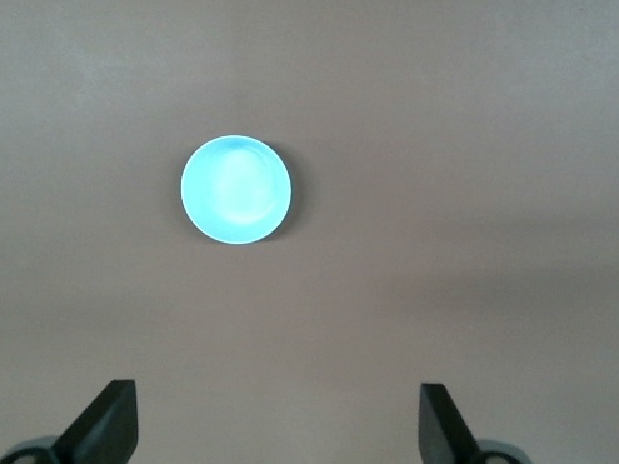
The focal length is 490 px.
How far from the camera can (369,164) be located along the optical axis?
0.560m

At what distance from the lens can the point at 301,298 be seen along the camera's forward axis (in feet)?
1.958

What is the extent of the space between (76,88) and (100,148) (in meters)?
0.072

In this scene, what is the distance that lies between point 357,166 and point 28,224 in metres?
0.402

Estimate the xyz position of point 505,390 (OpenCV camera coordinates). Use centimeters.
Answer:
(25.0, 20.2, 61.6)

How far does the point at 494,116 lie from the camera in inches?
21.43

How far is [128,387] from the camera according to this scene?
14.6cm

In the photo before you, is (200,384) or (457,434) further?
(200,384)

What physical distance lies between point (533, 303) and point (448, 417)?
0.524 meters

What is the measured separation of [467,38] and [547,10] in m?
0.091

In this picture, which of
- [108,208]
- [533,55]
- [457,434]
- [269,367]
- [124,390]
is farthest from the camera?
[269,367]

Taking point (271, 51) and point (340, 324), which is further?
point (340, 324)

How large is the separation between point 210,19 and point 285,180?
19.7 centimetres

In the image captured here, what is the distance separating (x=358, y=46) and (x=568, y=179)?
28.8cm

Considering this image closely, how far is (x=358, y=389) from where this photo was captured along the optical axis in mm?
622

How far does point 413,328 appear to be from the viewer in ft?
1.973

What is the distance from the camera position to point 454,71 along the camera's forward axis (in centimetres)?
53.5

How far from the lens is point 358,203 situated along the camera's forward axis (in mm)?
570

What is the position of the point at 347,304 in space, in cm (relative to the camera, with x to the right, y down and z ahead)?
(4.6, 8.9, 59.7)

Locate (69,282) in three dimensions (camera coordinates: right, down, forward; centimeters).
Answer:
(-29.7, 6.2, 60.0)

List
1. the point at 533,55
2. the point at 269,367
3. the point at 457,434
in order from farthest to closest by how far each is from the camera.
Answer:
the point at 269,367
the point at 533,55
the point at 457,434

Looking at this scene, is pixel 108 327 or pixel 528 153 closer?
pixel 528 153

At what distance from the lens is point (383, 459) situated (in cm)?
64.3
